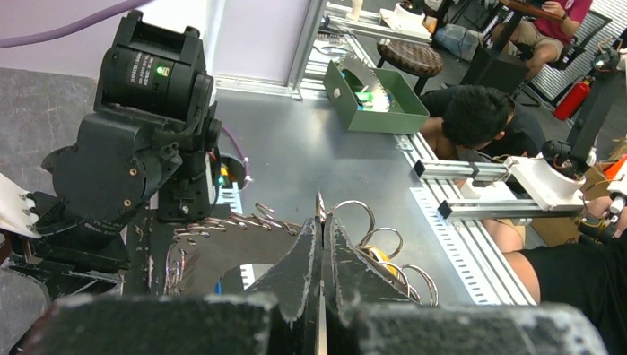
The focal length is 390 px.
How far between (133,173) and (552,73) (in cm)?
450.5

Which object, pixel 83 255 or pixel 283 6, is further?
pixel 283 6

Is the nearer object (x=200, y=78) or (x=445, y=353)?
(x=445, y=353)

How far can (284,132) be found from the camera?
775 millimetres

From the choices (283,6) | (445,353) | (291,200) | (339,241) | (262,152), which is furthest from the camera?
(283,6)

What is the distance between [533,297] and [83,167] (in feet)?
2.59

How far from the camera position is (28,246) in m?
0.30

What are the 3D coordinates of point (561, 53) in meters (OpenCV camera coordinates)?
(2.137, -1.075, 3.230)

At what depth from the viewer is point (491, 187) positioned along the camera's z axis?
0.83m

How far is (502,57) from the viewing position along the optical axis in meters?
3.05

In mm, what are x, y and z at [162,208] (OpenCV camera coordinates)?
(-210, 43, 547)

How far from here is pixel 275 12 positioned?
780 mm

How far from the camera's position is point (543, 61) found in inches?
126.96

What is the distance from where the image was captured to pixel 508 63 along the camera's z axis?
3.03 m

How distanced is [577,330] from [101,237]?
353 mm

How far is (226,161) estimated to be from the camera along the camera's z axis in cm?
66.0

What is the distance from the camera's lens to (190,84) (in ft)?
0.99

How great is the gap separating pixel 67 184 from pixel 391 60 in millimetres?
1582

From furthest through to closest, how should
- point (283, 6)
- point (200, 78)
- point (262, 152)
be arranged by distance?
point (283, 6) → point (262, 152) → point (200, 78)

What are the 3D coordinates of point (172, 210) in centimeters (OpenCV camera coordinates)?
(-19.6, 4.6, 54.7)

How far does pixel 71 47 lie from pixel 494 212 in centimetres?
85.3

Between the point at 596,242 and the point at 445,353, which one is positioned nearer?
the point at 445,353

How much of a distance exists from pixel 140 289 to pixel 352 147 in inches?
19.10
